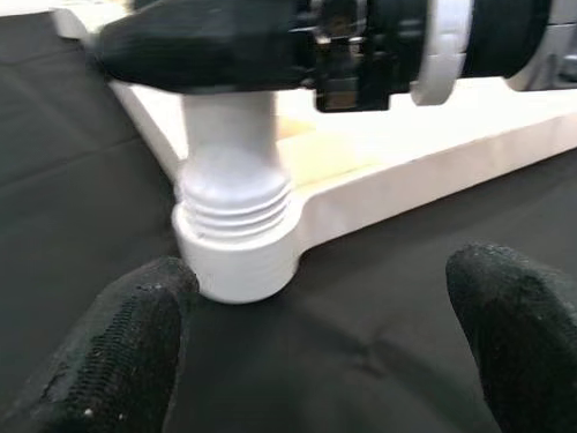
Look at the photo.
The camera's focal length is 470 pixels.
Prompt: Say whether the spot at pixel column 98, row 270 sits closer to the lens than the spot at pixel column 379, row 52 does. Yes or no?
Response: No.

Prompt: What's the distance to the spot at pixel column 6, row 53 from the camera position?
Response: I'd estimate 466 mm.

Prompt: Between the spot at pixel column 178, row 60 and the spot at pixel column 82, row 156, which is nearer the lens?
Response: The spot at pixel column 178, row 60, by the look of it.

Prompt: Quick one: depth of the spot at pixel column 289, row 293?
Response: The spot at pixel column 289, row 293 sits about 225 mm away.

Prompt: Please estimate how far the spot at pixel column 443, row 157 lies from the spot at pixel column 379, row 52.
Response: Close to 145 mm.

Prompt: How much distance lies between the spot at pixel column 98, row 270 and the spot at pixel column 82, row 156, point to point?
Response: The distance is about 110 mm.

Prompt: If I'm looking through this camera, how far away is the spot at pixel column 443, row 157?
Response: The camera is 254 mm from the spot at pixel column 443, row 157.

